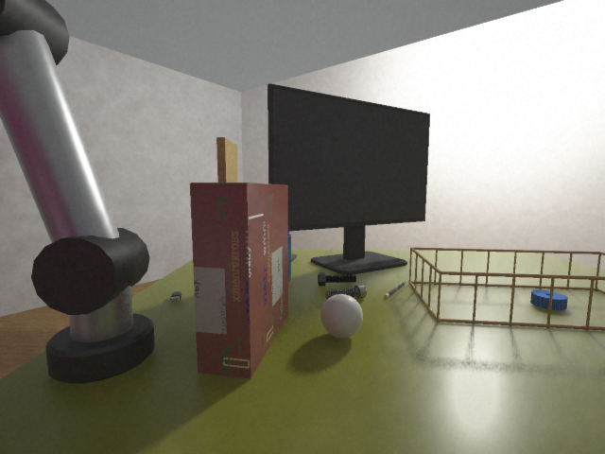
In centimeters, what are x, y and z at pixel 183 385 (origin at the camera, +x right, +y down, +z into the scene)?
(-12.0, 16.1, 31.2)

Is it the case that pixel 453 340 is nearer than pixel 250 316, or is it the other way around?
pixel 250 316

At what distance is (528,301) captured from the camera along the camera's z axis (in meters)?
0.550

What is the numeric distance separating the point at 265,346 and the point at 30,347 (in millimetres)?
2621

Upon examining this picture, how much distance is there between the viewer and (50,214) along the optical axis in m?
0.311

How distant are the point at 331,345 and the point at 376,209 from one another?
518 millimetres

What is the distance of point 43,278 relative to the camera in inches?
11.98

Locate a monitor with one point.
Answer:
[347, 168]

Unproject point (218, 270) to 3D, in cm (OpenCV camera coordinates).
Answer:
(-8.5, 4.5, 31.5)

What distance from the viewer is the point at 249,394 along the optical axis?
11.74 inches

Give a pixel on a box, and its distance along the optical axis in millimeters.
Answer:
(238, 272), 311 millimeters

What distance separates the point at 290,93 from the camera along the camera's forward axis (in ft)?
2.230

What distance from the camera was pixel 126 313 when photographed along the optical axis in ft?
1.157

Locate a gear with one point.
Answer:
(543, 300)

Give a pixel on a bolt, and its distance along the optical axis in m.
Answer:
[354, 292], 0.552 m

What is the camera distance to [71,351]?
0.311 metres

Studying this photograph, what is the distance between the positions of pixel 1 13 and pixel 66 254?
222mm

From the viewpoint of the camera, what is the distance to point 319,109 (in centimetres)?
71.9

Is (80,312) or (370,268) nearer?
(80,312)

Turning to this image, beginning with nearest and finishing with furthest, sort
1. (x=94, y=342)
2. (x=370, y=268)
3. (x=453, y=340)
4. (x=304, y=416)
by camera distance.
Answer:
(x=304, y=416), (x=94, y=342), (x=453, y=340), (x=370, y=268)

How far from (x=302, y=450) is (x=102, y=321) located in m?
0.246
